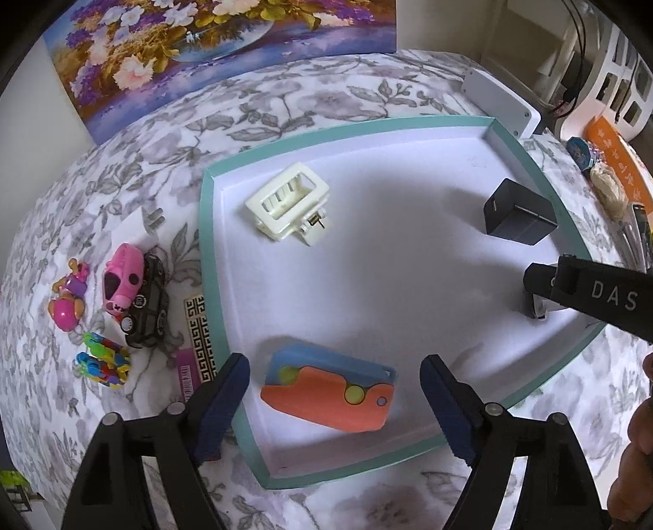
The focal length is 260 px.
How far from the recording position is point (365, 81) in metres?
0.262

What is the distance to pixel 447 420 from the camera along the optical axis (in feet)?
0.235

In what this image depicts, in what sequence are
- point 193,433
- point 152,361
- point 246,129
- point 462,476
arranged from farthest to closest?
point 246,129 > point 152,361 > point 462,476 > point 193,433

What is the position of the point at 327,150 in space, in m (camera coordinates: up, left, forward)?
(0.099, -0.001, 0.206)

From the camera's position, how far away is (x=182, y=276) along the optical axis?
0.181 m

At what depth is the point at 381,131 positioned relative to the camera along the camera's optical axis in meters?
0.200

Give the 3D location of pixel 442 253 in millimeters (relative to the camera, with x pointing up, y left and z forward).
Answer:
(9, -82, 169)

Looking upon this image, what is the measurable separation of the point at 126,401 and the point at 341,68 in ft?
1.533

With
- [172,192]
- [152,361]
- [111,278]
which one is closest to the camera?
[111,278]

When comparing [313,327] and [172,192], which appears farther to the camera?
[172,192]

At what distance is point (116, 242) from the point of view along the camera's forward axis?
172mm

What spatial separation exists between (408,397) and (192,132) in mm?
339

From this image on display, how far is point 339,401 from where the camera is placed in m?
0.119

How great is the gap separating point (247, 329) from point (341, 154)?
0.163 metres

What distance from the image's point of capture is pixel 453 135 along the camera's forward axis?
215 millimetres

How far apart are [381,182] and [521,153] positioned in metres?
0.156

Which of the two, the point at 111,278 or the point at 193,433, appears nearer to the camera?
the point at 193,433

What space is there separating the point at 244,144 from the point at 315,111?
86 millimetres

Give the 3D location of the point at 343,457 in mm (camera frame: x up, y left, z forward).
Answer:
(-116, -10, 123)

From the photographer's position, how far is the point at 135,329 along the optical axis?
13.7 centimetres

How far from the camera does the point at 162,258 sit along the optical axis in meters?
0.190

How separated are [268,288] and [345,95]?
0.806 ft

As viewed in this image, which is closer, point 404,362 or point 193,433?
point 193,433
